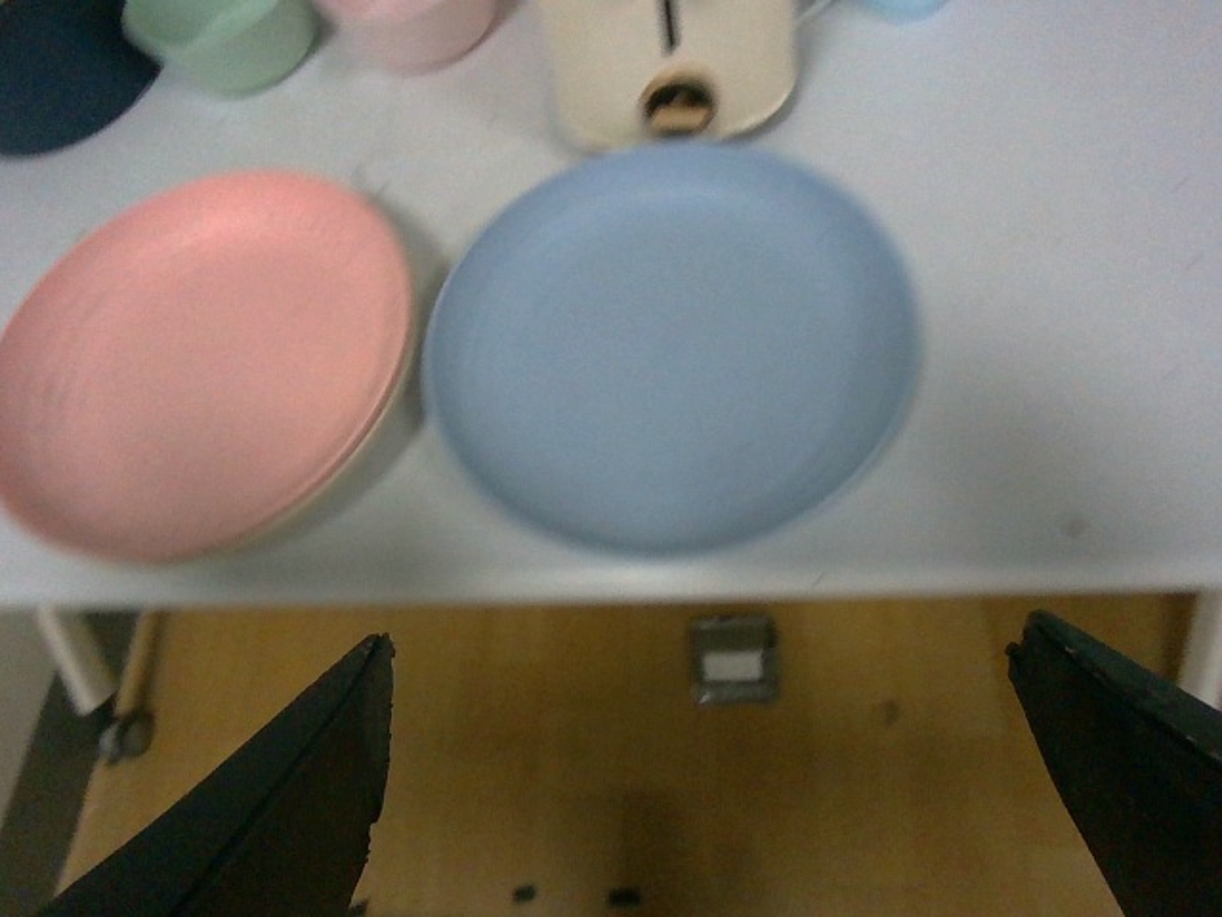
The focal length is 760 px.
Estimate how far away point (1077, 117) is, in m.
0.391
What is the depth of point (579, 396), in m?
0.361
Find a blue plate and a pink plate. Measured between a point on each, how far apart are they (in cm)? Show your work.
Blue plate: at (673, 342), depth ~ 36.6 cm
Pink plate: at (201, 363), depth ~ 40.6 cm
Difference across the image ~ 25.0 cm
Depth difference = 40.6 - 36.6 = 4.0 cm
Straight-line distance = sqrt(difference across the image**2 + depth difference**2) = sqrt(25.0**2 + 4.0**2) = 25.3 cm
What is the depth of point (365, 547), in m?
0.348
